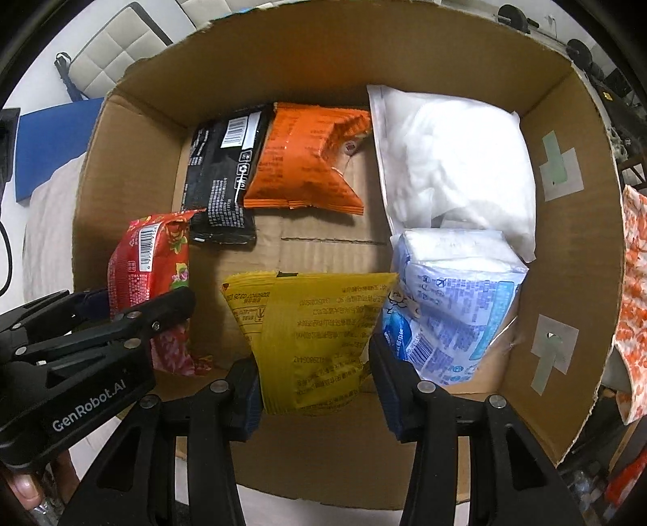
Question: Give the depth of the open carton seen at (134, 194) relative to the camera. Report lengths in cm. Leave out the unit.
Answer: 16.0

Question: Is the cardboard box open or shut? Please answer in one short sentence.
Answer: The cardboard box is open.

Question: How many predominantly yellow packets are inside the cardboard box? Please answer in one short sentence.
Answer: There is one predominantly yellow packet inside the box.

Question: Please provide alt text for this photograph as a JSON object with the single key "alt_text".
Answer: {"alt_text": "A view from above of a cardboard box holding several colourful packets, with black gripper jaws reaching in from the lower edge."}

